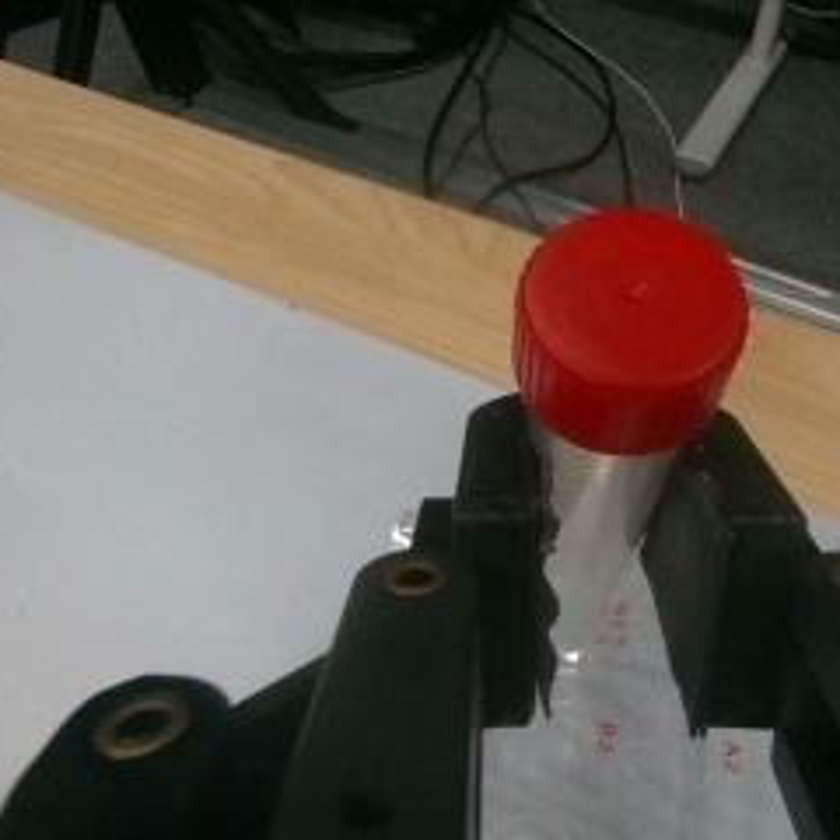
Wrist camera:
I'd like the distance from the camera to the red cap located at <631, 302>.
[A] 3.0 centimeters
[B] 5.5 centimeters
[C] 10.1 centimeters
B

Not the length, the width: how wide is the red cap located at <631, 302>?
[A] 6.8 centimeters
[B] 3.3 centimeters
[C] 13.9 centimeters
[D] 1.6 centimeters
D

